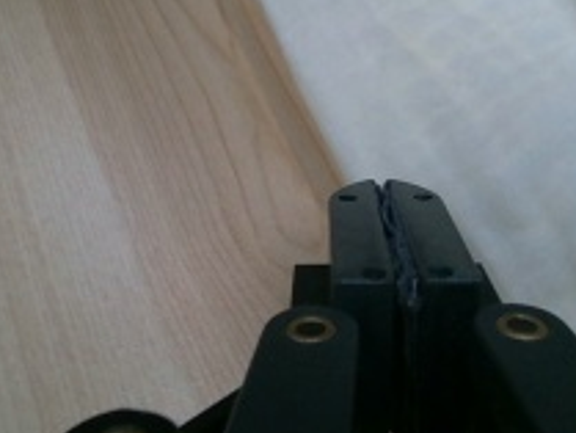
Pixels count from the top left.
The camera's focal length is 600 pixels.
### Is the spot at (359,326) or the cloth @ (547,64) the nearer one?
Options: the cloth @ (547,64) | the spot at (359,326)
the spot at (359,326)

### So how far away from us is the spot at (139,277) in this picture?
Options: 12.6 cm | 24.6 cm
12.6 cm

### Compute the depth of the spot at (387,89) in camera coordinates.
Options: 40.3 cm | 13.3 cm | 19.3 cm | 27.9 cm
13.3 cm

### Need depth of the spot at (158,202) from the camera.
Options: 26.8 cm | 13.2 cm
13.2 cm

### Is the spot at (417,241) less than 6 cm from the camera?
Options: Yes | No
No

